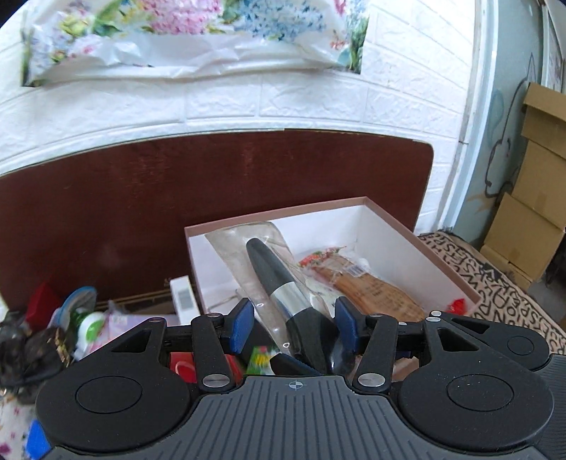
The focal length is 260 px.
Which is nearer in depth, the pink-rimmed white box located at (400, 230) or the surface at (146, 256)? The surface at (146, 256)
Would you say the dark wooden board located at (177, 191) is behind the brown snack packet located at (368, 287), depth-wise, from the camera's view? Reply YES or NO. NO
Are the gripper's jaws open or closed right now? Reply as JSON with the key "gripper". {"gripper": "open"}
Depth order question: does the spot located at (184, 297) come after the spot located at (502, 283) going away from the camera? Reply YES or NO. NO
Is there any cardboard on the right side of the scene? Yes, brown cardboard boxes.
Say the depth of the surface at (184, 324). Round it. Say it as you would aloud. Eight inches
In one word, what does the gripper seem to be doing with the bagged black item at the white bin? Packing
